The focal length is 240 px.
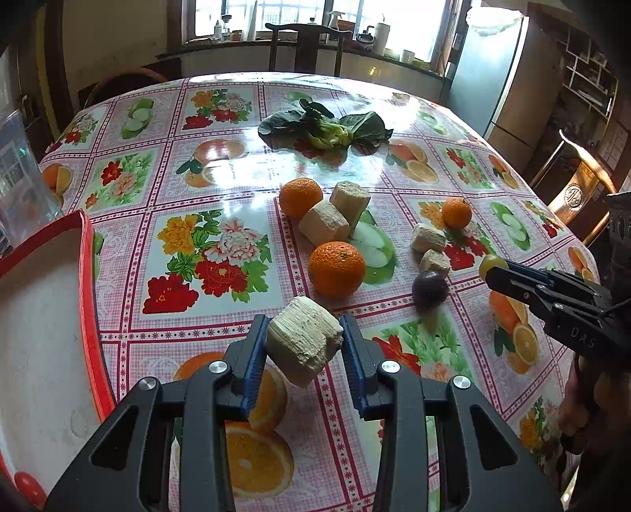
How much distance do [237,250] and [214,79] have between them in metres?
0.330

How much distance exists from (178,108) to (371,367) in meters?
0.380

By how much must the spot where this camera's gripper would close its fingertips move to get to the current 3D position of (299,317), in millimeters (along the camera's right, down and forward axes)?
(-1, -10, -29)

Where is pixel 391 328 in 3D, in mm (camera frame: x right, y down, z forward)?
(59, 48, 152)

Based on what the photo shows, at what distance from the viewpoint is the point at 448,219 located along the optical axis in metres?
0.218

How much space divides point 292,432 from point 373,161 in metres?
0.289

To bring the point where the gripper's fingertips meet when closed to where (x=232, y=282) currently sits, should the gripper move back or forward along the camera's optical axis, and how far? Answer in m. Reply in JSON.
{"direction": "forward", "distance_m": 0.029}

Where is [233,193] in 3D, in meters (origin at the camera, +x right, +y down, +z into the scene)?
(-0.064, -0.060, 0.213)

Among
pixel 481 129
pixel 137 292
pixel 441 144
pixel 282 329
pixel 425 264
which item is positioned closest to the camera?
pixel 282 329

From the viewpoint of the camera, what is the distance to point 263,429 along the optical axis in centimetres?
10.7

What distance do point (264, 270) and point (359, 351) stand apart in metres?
0.098

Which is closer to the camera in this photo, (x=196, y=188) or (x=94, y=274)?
(x=94, y=274)

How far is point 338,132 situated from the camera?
254 millimetres

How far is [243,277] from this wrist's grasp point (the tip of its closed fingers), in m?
0.057

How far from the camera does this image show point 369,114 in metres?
0.294

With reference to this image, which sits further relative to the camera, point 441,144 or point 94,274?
point 441,144

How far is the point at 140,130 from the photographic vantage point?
0.806 ft

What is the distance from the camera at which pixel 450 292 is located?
6.88 inches

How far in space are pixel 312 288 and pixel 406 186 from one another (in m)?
0.180

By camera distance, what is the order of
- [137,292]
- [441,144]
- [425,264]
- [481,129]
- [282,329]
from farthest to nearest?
[481,129] > [441,144] > [425,264] > [137,292] > [282,329]

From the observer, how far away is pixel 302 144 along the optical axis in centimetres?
27.5

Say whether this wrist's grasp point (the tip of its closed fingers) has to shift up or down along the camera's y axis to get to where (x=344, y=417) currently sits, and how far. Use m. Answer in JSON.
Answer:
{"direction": "down", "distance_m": 0.055}

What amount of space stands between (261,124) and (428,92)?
5.595 feet

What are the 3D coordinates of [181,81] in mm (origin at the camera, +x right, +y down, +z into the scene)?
(-203, -296, 287)

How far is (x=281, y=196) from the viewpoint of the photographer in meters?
0.186

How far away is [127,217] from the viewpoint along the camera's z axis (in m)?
0.186
